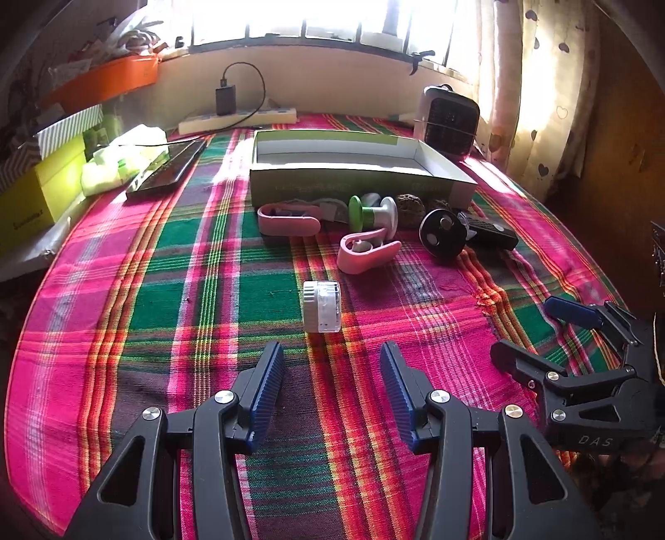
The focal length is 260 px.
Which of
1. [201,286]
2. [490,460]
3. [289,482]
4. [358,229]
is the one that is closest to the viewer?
[490,460]

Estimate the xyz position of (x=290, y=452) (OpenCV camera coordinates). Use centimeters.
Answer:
(-1.8, 7.5, 9.4)

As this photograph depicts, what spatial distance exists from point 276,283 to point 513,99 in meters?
0.681

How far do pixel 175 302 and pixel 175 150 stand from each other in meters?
0.305

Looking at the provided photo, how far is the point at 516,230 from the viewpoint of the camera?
0.851ft

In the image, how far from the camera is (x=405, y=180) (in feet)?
0.744

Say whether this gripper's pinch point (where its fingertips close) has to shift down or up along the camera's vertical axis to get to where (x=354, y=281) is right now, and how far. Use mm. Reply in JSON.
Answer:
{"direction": "up", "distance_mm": 36}

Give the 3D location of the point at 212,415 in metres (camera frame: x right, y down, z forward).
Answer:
(-0.037, 0.041, 0.065)

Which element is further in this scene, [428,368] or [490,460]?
[428,368]

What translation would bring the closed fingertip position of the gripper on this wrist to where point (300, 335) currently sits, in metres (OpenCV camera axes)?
(-0.017, -0.006, 0.007)

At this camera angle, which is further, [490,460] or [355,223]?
[355,223]

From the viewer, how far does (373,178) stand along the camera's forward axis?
0.219m

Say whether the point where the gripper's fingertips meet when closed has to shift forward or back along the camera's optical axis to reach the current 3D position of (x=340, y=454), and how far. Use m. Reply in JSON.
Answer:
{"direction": "back", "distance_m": 0.035}

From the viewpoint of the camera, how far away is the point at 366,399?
11.6 cm

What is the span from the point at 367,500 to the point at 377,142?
0.392 metres

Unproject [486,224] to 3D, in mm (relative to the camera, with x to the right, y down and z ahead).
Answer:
(147, -56, 208)

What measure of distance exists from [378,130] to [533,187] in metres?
0.738

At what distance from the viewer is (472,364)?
0.132m

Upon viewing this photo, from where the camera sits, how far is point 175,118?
46.1cm

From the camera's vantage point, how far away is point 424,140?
1.247 ft

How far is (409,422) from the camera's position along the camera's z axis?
0.069 meters

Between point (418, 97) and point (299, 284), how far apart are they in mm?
722

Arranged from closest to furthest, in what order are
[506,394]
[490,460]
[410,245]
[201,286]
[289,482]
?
[490,460], [289,482], [506,394], [201,286], [410,245]

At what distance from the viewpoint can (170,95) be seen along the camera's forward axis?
0.412m

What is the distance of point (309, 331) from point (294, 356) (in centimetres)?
1.5

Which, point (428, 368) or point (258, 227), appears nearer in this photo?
point (428, 368)

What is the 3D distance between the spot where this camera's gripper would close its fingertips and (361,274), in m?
0.063
